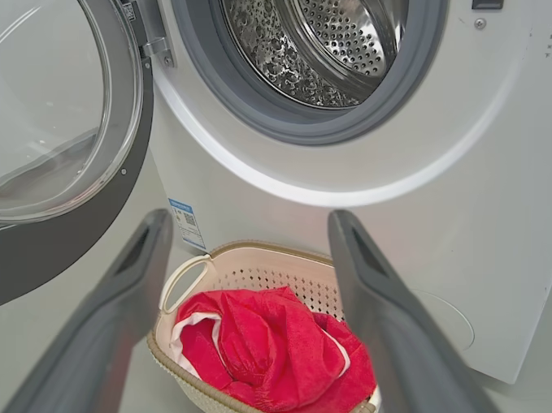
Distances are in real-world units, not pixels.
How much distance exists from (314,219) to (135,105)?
0.288 m

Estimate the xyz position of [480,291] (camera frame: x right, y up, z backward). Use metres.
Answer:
(0.247, -0.104, -0.505)

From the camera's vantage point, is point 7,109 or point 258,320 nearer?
point 7,109

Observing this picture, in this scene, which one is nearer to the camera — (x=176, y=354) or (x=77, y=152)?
(x=77, y=152)

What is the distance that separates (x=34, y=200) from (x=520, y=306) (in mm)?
556

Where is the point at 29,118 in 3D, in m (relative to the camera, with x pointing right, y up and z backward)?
(-0.250, 0.090, -0.381)

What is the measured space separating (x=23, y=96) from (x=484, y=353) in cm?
64.1

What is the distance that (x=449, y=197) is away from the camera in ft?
1.498

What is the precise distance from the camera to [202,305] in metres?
0.606

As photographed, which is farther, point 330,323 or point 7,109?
point 330,323

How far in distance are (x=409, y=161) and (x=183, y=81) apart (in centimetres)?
35.1

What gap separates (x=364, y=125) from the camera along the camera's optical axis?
1.601ft

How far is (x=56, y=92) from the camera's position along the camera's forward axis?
0.400 metres

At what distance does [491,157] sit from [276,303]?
339 millimetres

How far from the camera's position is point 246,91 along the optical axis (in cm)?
58.2

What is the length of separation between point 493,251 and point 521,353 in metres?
0.164

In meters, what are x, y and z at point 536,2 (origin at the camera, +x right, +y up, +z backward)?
(0.205, 0.162, -0.334)

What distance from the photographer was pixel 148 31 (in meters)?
0.546

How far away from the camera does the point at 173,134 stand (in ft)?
2.169

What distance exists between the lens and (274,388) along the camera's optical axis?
52.8 centimetres

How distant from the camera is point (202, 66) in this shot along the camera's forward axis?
572 mm
